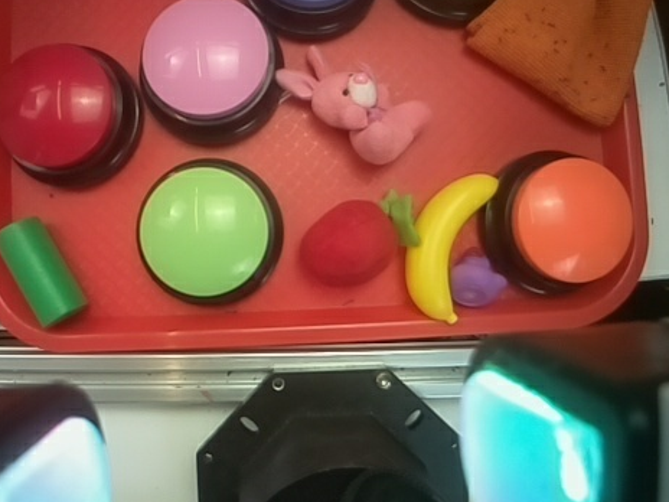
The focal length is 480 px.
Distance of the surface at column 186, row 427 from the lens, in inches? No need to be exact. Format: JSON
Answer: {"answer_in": 12}
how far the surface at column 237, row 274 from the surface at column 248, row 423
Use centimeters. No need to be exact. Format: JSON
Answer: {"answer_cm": 9}
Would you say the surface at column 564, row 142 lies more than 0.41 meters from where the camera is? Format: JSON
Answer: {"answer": false}
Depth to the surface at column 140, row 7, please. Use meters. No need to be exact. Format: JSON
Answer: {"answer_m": 0.28}
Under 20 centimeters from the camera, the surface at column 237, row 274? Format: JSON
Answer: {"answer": false}
